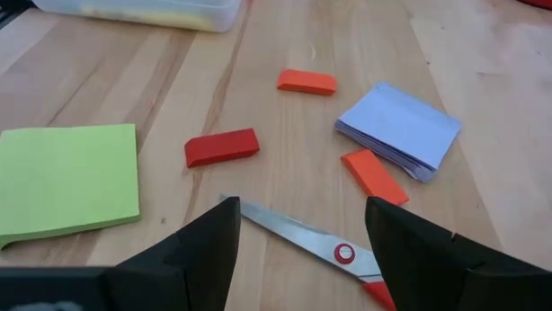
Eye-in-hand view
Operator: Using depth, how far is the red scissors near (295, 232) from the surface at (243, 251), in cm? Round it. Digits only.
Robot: 3
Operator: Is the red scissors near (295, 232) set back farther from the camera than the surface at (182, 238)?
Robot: yep
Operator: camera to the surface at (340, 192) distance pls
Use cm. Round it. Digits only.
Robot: 19
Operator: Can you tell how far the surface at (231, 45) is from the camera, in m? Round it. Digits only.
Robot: 0.29
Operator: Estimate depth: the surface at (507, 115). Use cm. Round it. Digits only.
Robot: 25
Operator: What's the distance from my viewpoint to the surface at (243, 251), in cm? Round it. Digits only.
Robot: 16
